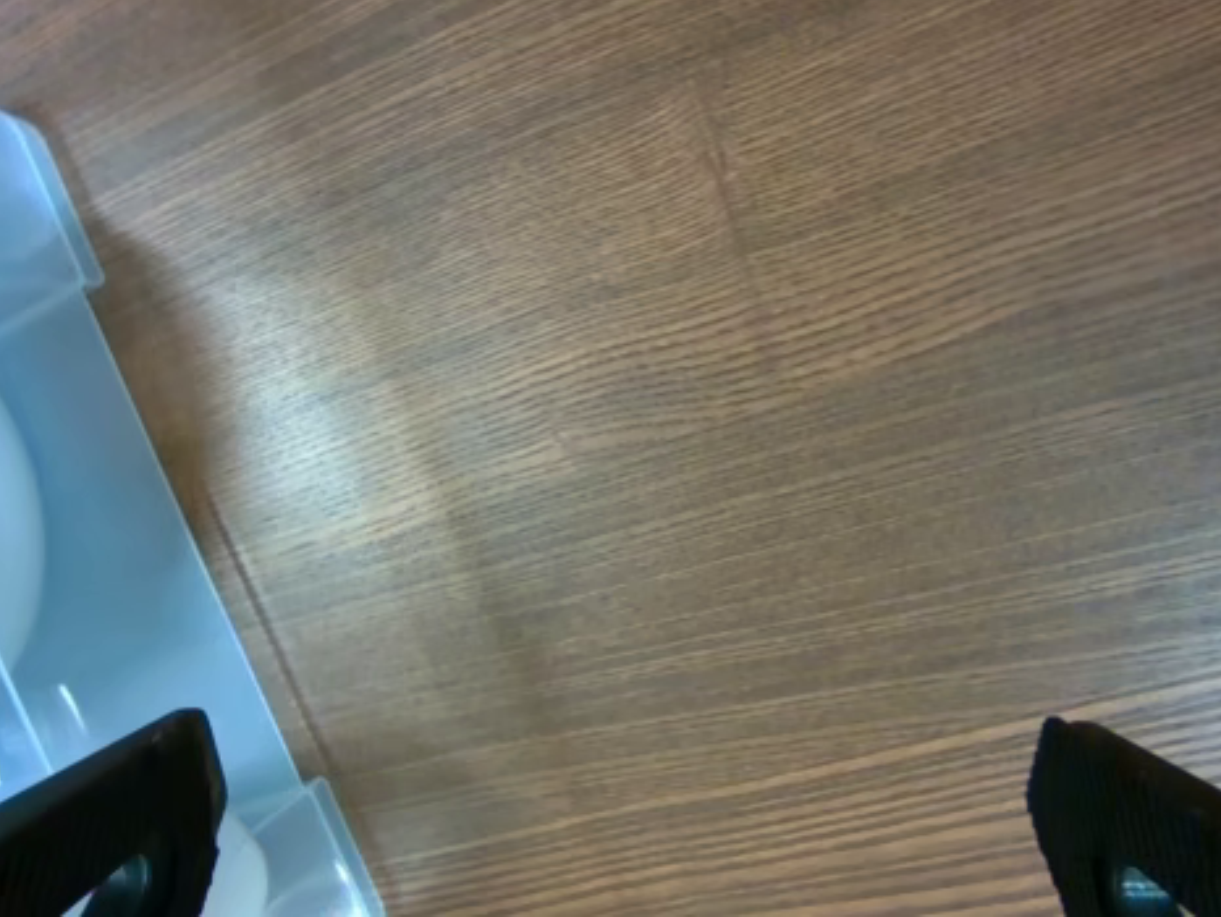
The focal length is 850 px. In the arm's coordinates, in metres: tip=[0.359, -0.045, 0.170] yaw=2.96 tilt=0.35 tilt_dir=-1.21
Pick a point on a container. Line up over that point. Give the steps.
Container: at (53, 637)
Where the gripper would land: (755, 479)
Error right in the image ~ -0.202 m
Error up in the image ~ -0.045 m
Image right, in the arm's axes = (cos(yaw), sin(yaw)) = (cos(2.96), sin(2.96)) = (-0.984, 0.181)
Image up, in the arm's axes = (-sin(yaw), cos(yaw)) = (-0.181, -0.984)
Move = error right * image right + error up * image up = -0.202 * (-0.984, 0.181) + (-0.045) * (-0.181, -0.984) = (0.207, 0.008) m
Goal = tip + move = (0.359, -0.045) + (0.207, 0.008) = (0.566, -0.037) m
Length of the move = sqrt(0.207**2 + 0.008**2) = 0.207 m
Already lined up (within 0.02 m)? 0.207 >= 0.02, so no
